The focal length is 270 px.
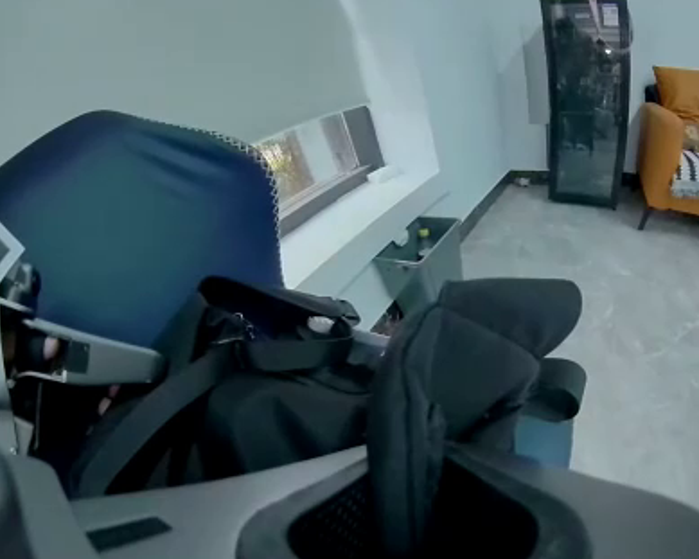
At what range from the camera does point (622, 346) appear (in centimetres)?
47.8

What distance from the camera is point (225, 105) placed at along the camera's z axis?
0.598 metres

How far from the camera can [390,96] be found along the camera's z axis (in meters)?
0.845

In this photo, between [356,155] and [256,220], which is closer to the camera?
[256,220]

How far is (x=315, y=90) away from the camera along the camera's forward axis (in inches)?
29.29

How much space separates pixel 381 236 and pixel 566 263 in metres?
0.710

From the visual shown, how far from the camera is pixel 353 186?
1.031 m

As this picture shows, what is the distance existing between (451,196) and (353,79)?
0.556 m

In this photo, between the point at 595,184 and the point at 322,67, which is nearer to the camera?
the point at 322,67

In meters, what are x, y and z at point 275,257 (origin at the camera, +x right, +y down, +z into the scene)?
(-0.099, -0.029, 0.372)

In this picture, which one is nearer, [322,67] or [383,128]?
[322,67]

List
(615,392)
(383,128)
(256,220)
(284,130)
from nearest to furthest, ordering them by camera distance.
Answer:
1. (256,220)
2. (615,392)
3. (284,130)
4. (383,128)

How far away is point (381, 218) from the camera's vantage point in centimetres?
74.5

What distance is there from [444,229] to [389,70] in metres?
0.566

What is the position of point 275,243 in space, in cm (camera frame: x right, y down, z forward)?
(-9.7, -4.7, 36.4)

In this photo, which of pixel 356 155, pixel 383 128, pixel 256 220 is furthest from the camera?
pixel 356 155

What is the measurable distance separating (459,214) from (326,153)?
608 mm

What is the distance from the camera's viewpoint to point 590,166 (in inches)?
36.43

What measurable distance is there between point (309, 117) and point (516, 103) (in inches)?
49.26

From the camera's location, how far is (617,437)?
338 millimetres

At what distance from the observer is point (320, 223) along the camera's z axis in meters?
0.864

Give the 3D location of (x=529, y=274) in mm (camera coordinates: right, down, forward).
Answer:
(645, -30, 841)

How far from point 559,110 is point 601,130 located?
0.699ft
